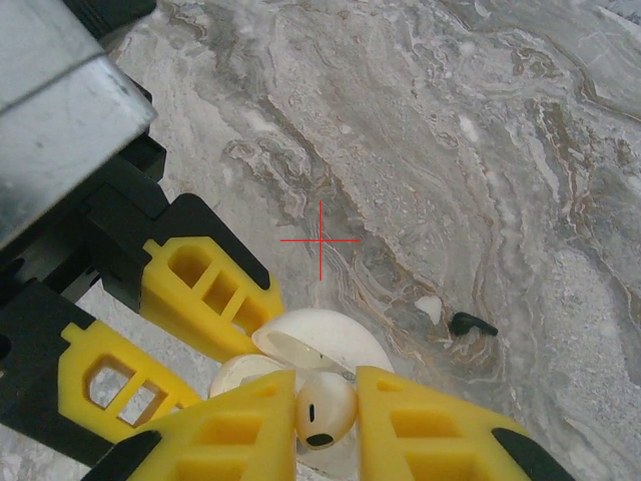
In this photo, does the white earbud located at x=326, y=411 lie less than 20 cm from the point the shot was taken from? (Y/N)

Y

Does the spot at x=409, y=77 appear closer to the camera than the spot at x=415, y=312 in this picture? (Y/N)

N

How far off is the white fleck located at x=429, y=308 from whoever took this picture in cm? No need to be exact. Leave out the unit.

29

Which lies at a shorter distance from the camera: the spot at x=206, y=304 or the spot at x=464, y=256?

spot at x=206, y=304

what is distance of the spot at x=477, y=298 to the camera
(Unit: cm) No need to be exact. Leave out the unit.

29

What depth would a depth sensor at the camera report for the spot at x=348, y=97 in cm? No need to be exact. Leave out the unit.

38

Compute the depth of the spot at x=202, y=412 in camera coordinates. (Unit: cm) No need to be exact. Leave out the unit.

7

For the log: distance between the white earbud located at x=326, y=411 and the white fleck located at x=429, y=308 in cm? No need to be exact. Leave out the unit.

22

